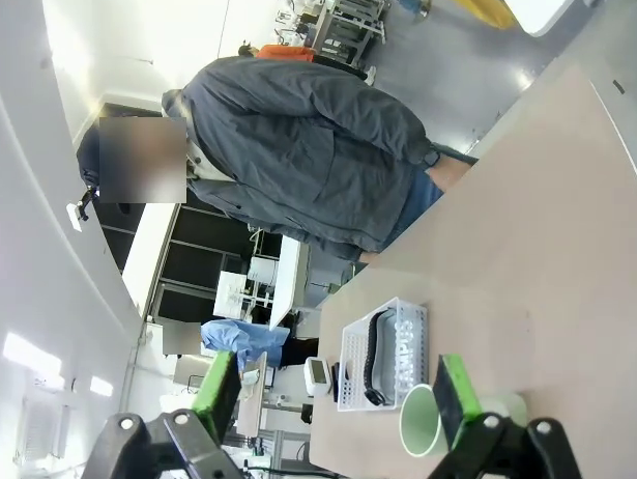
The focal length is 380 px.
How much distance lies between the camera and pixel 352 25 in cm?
394.7

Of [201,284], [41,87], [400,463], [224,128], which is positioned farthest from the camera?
[201,284]

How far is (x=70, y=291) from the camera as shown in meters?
2.857

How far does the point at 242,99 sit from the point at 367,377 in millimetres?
647

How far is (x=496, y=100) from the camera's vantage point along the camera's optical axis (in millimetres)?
1825

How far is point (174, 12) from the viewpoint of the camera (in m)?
3.629

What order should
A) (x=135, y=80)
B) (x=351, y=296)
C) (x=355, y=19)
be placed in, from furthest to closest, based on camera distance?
(x=135, y=80) → (x=355, y=19) → (x=351, y=296)

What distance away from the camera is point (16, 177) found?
1.726 meters

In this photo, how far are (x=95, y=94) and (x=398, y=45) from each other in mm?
3903

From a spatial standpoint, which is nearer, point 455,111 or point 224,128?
point 224,128

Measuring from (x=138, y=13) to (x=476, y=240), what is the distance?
15.263ft

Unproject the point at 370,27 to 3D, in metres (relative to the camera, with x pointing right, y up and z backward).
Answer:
(0.569, 2.314, -3.630)

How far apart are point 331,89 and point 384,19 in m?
4.126

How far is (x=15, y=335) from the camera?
1916mm

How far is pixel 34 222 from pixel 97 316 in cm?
195.1

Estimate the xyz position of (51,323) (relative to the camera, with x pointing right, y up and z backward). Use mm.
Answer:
(-2205, -690, -2493)

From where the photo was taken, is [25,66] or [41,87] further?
[41,87]

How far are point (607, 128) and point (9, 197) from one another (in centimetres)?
260.0

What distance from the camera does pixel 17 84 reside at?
1.456 metres

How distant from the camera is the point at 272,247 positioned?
609.7cm

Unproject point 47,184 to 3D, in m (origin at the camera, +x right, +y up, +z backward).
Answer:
(-1.910, 0.398, -2.142)

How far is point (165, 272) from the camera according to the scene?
5.730 m

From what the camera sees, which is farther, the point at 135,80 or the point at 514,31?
the point at 135,80
